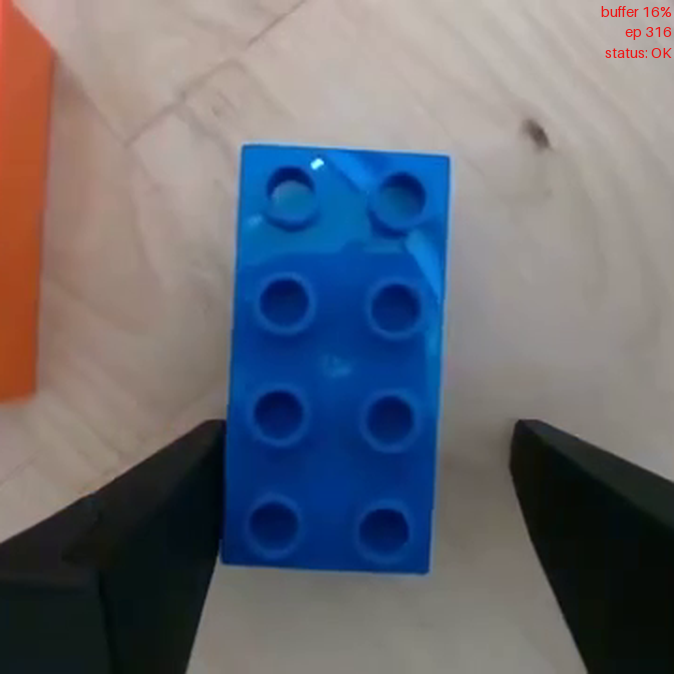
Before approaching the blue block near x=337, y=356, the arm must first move 0.7 centimeters to the left and 2.6 centimeters up.
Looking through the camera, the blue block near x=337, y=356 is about 7.9 centimeters away.
